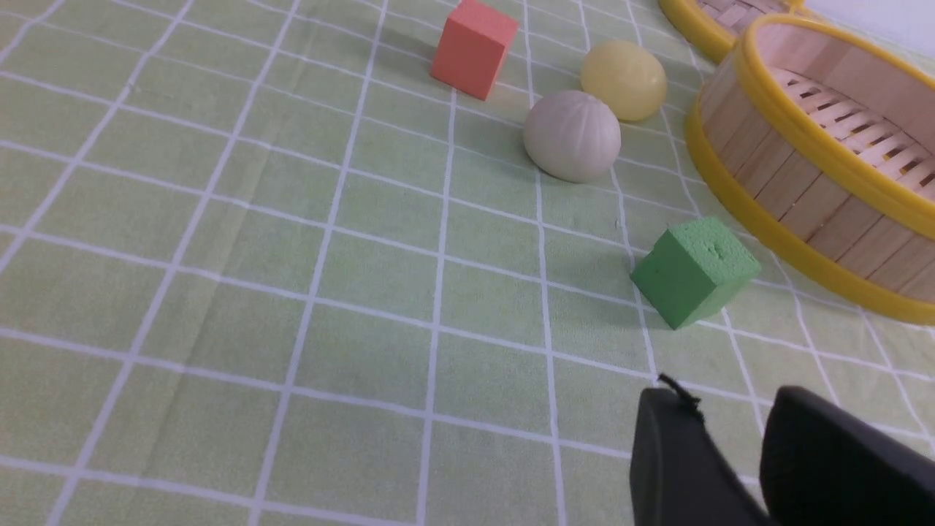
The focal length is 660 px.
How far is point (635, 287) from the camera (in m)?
0.309
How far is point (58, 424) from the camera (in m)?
0.186
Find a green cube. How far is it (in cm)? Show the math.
Position in the image: (695, 272)
Edge pixels: (653, 306), (733, 234)
Apparent size = √((733 − 653)² + (306 − 234)²) = 108 px
True size ≈ 4.8 cm
Depth = focal length × true size ÷ apparent size = 660 × 4.8 ÷ 108 = 29.3 cm
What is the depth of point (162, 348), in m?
0.211
